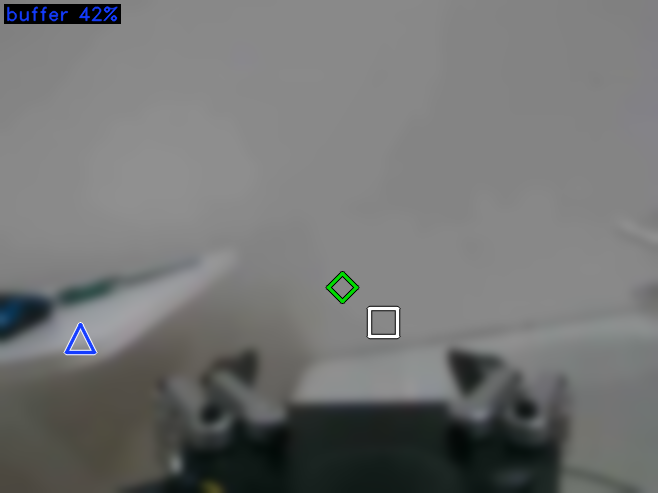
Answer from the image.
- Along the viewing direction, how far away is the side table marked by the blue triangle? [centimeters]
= 34.8
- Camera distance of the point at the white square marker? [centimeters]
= 70.5
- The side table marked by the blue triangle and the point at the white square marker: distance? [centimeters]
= 44.7
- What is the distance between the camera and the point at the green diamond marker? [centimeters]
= 69.8
